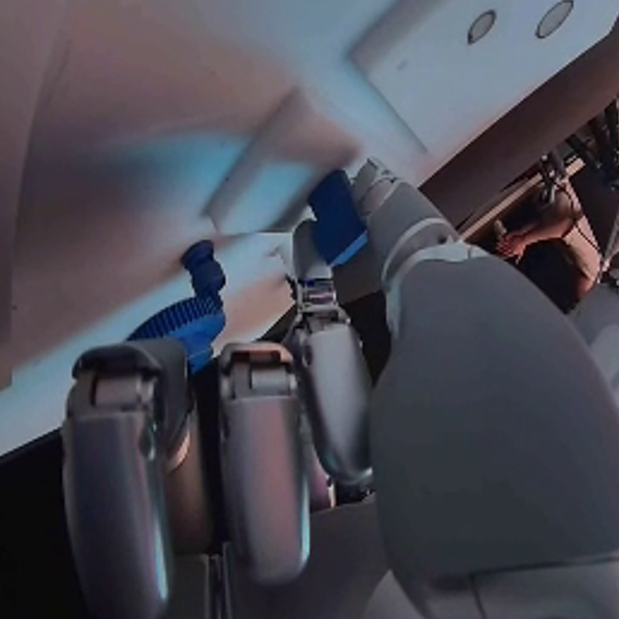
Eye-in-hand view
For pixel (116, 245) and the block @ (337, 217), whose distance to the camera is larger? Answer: The block @ (337, 217).
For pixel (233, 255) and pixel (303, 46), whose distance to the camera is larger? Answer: Pixel (233, 255).
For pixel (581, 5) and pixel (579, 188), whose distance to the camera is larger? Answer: Pixel (579, 188).
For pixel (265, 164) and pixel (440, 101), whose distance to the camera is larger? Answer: Pixel (440, 101).
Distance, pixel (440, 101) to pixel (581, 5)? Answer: 0.084 m.
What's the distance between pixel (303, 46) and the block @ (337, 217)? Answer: 0.059 m.
